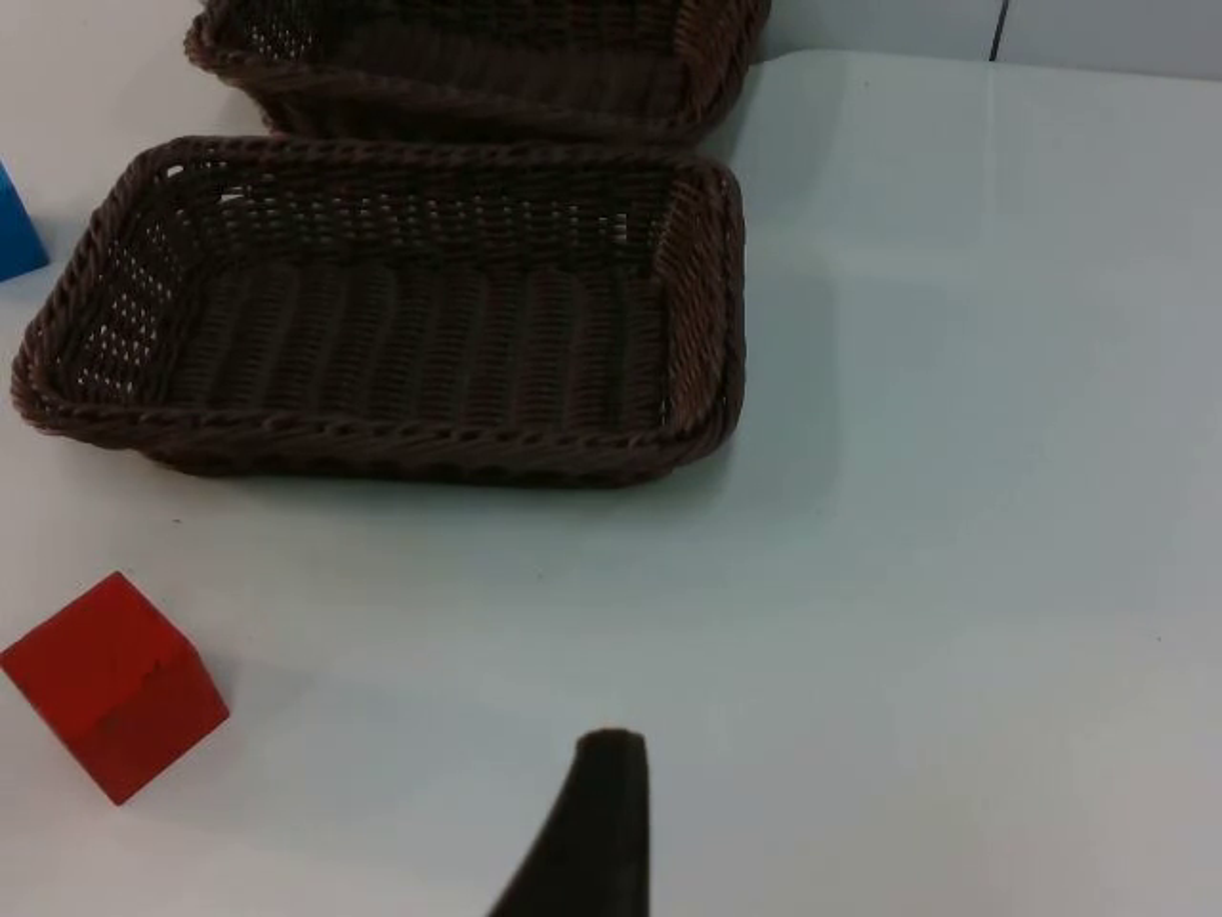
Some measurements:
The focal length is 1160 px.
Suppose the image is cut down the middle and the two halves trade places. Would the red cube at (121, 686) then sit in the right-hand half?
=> yes
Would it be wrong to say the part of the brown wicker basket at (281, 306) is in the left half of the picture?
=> no
